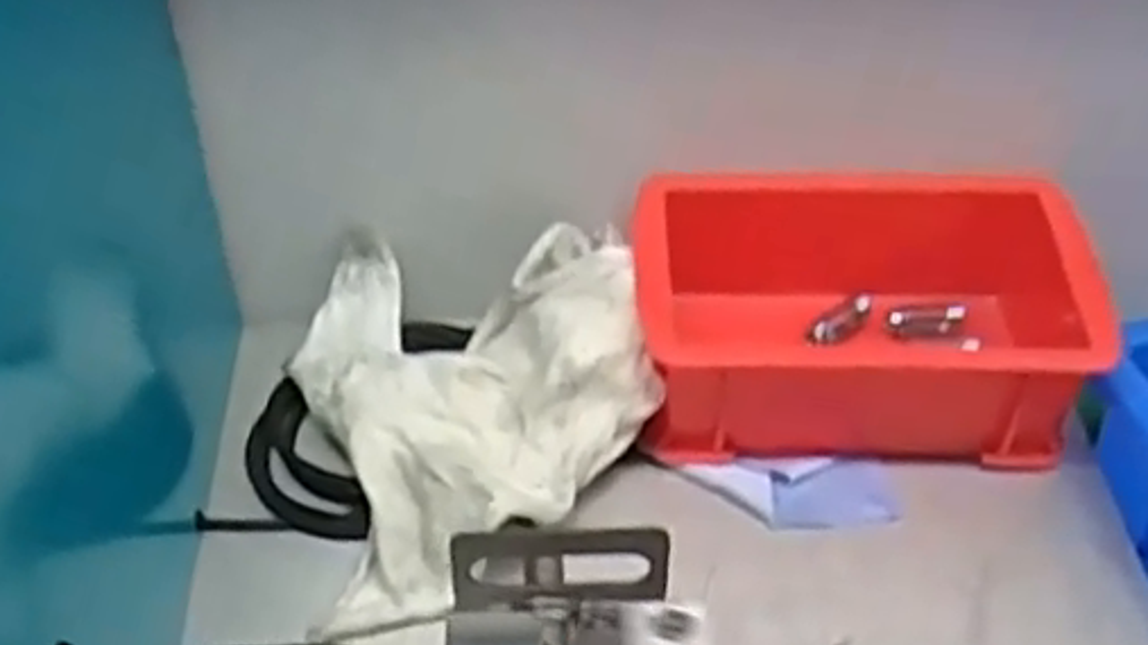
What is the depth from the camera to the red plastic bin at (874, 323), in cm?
47.2
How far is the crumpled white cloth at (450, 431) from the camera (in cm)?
46.0
